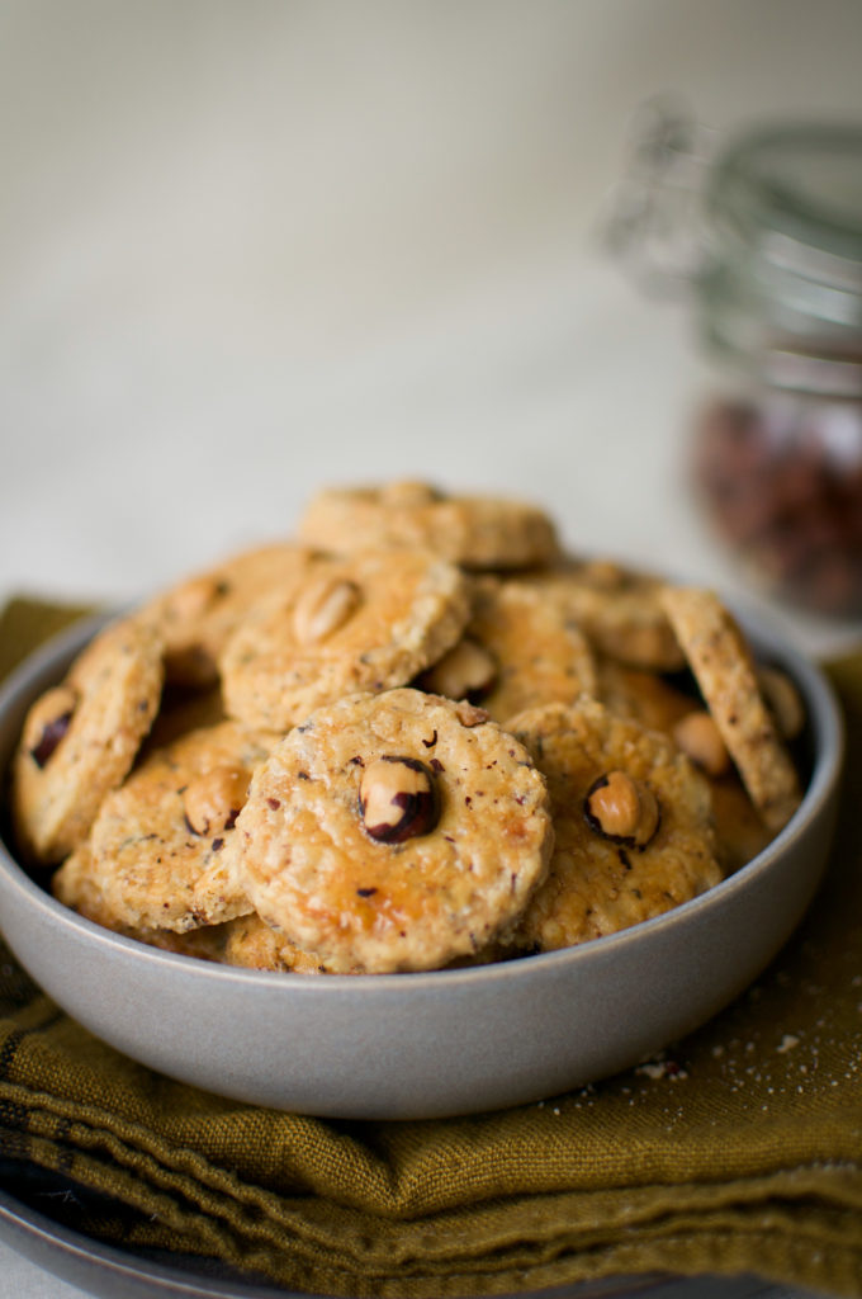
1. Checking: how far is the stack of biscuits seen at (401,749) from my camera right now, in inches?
12 in
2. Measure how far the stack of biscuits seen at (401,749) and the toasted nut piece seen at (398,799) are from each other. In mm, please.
15 mm
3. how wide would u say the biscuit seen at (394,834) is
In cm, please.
5 cm
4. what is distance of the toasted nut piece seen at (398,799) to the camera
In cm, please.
29 cm
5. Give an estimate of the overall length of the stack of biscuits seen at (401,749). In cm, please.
14 cm
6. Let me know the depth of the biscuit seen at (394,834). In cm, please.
29 cm
